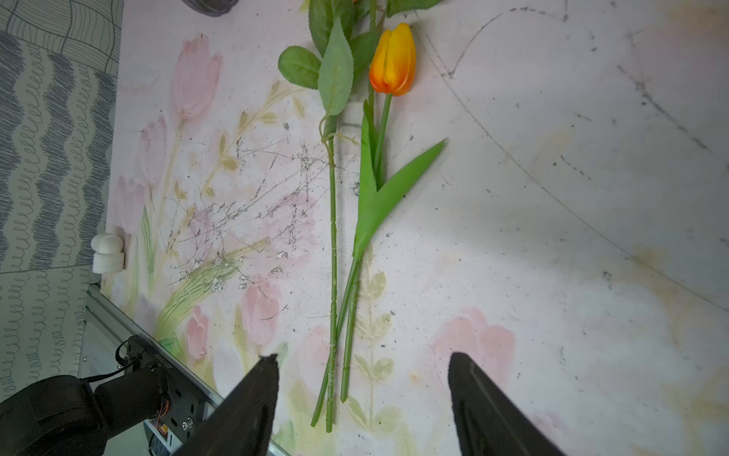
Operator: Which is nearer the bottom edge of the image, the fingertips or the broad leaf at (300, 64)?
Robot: The fingertips.
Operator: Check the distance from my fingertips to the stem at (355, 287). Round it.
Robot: Around 5 inches.
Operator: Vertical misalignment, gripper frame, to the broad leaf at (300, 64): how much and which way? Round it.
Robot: 4 inches up.
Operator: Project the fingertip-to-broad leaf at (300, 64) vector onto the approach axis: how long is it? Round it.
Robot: Around 8 inches.
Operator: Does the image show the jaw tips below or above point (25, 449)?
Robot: Above.
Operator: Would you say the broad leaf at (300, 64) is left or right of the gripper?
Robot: Left.
